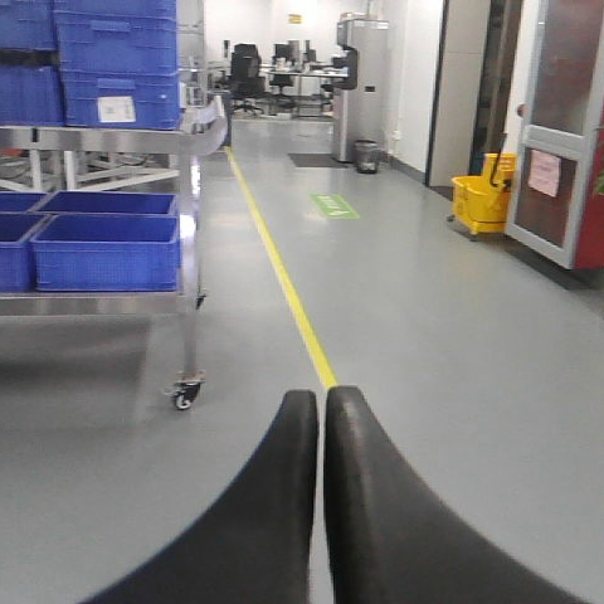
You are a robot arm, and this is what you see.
With x increasing rightward, is the step dx from the image centre to the blue bin @ (106, 252) positive?
no
Trimming one side off the image so that the blue bin @ (106, 252) is cut out, which side goes, the right or left?
left
